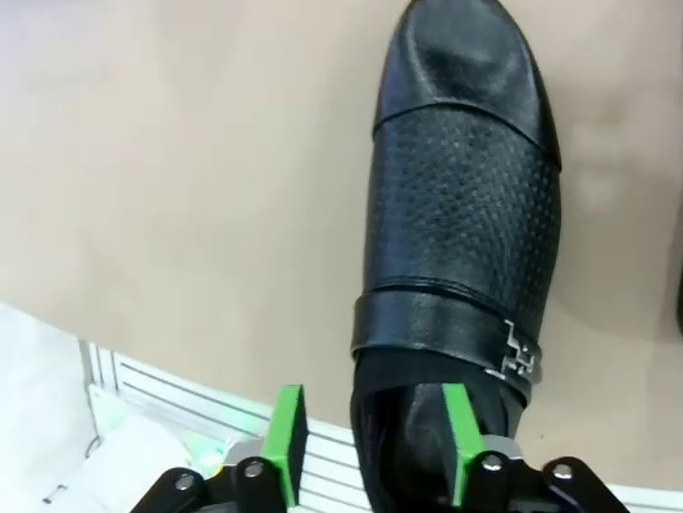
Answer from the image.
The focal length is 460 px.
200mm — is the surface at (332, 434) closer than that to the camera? no
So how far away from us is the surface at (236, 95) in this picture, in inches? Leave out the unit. 10.0
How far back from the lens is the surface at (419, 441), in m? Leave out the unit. 0.152
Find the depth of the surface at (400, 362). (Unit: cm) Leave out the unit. 16.5
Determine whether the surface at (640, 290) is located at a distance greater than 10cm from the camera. yes
